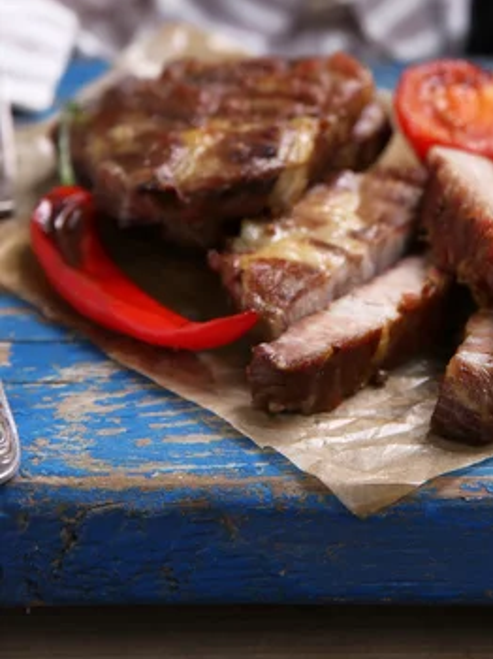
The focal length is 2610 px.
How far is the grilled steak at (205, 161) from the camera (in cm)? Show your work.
Opposite edges: (73, 127), (358, 121)
Real size: about 7.6 cm
Size in the image = sqrt((358 - 73)^2 + (127 - 121)^2) = 285 px
Distance from the camera = focal length * real size / size in the image = 2610 * 7.6 / 285 = 69.6 cm
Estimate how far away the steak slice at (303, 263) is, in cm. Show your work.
Opposite edges: (229, 295), (422, 182)
Real size: about 5.7 cm
Size in the image = sqrt((422 - 229)^2 + (295 - 182)^2) = 224 px
Distance from the camera = focal length * real size / size in the image = 2610 * 5.7 / 224 = 66.4 cm
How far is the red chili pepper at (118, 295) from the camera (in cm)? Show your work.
Opposite edges: (38, 202), (234, 342)
Real size: about 6.2 cm
Size in the image = sqrt((234 - 38)^2 + (342 - 202)^2) = 241 px
Distance from the camera = focal length * real size / size in the image = 2610 * 6.2 / 241 = 67.1 cm
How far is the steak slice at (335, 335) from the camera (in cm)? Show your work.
Opposite edges: (254, 401), (449, 286)
Real size: about 5.5 cm
Size in the image = sqrt((449 - 254)^2 + (401 - 286)^2) = 226 px
Distance from the camera = focal length * real size / size in the image = 2610 * 5.5 / 226 = 63.5 cm
